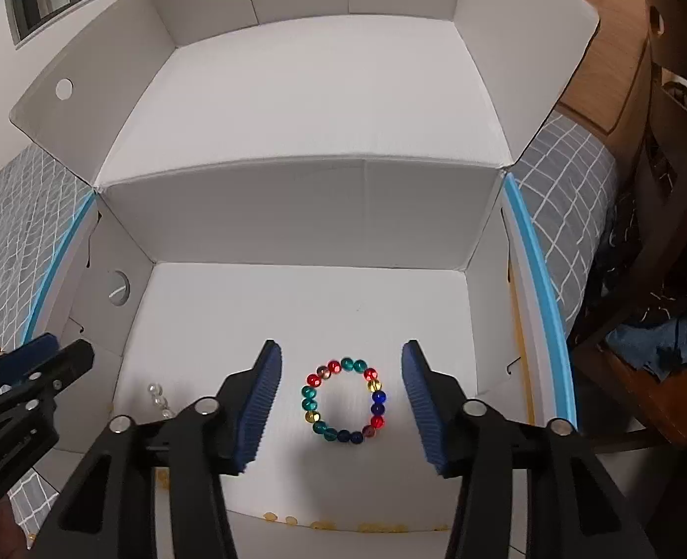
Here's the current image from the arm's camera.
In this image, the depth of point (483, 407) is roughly 7.3 cm.
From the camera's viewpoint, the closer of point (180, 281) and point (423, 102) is point (423, 102).
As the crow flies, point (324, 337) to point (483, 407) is 17.6 cm.
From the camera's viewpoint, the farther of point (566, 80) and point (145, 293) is point (145, 293).
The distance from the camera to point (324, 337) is 24.0 cm.
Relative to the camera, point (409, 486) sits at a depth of 17.7 cm.
